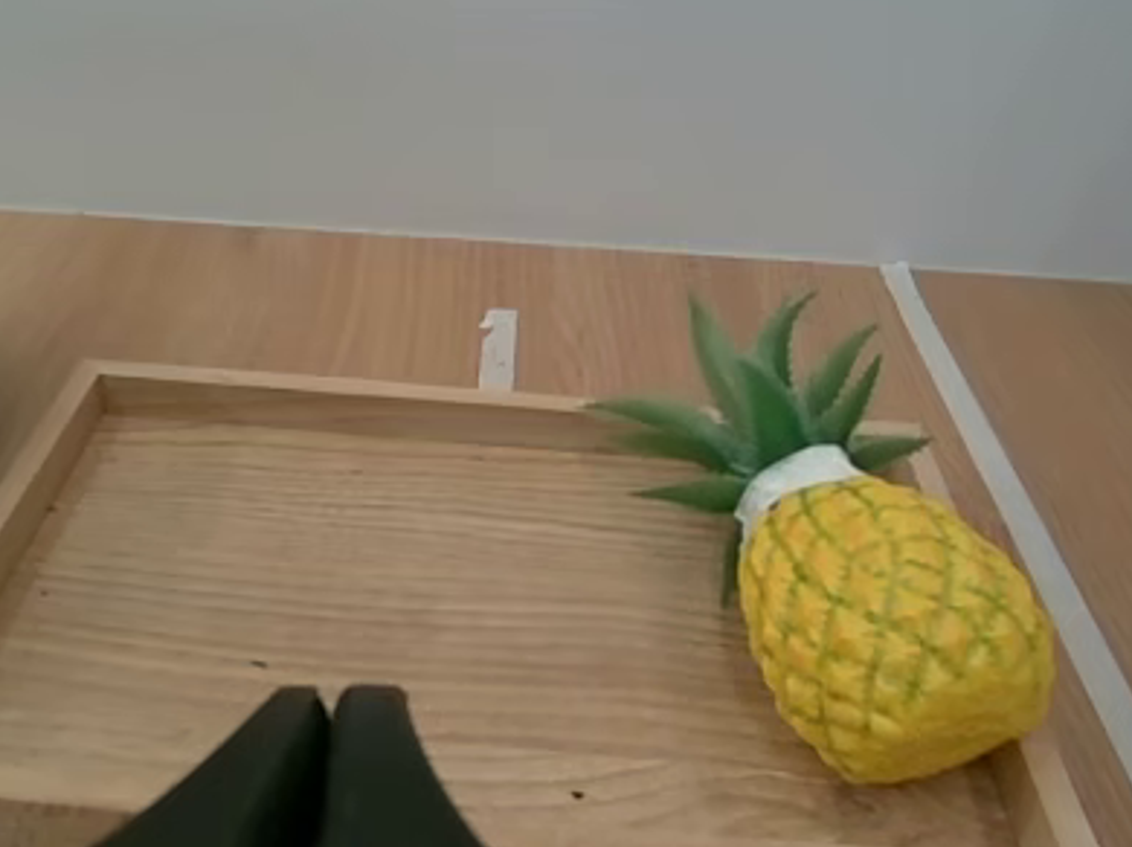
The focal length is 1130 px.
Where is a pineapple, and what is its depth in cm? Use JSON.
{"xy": [904, 642], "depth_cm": 22.1}
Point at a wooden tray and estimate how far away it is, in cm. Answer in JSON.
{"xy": [201, 540], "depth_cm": 31.1}
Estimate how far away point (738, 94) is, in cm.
44.0
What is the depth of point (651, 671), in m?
0.278
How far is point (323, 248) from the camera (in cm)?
47.2
